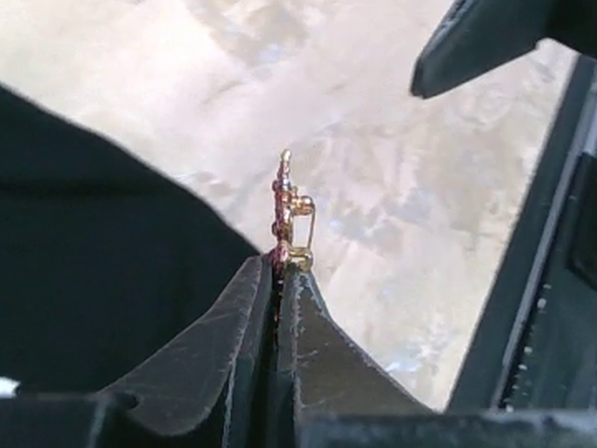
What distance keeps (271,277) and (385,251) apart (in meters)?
0.306

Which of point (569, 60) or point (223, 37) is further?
point (569, 60)

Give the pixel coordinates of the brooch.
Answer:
(294,221)

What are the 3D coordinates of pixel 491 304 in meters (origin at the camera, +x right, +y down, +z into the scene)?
(0.137, 0.056, 0.459)

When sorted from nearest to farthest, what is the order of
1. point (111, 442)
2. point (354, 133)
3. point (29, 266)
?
point (111, 442)
point (29, 266)
point (354, 133)

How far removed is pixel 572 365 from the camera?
468 mm

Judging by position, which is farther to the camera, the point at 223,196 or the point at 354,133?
the point at 354,133

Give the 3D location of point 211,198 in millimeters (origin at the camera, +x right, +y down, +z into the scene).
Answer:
(-51, -16, 384)

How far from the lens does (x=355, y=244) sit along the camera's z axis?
421 millimetres

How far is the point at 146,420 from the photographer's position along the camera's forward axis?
0.219 ft

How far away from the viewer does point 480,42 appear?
0.198 m

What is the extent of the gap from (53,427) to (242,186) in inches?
14.33

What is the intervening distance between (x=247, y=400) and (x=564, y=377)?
1.426 ft

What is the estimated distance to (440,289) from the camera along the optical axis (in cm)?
44.1

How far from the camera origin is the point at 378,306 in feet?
1.357

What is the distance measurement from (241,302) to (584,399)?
0.420 metres

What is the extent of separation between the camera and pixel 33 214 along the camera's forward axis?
327 millimetres

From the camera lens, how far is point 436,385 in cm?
41.4
